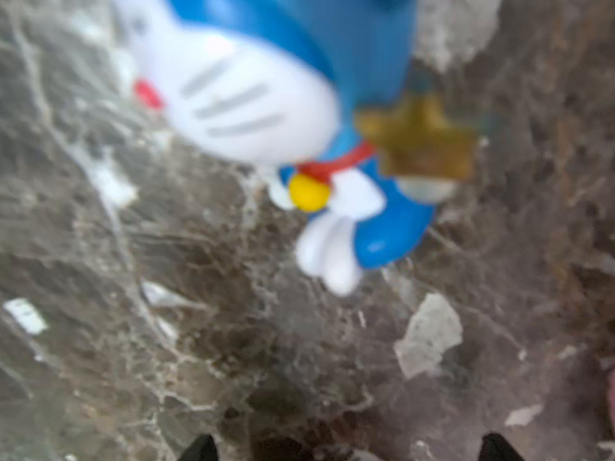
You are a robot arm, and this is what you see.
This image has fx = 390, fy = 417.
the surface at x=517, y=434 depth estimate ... 10.0 cm
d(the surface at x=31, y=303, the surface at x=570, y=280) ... 10.9 cm
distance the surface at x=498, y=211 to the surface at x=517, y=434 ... 6.7 cm
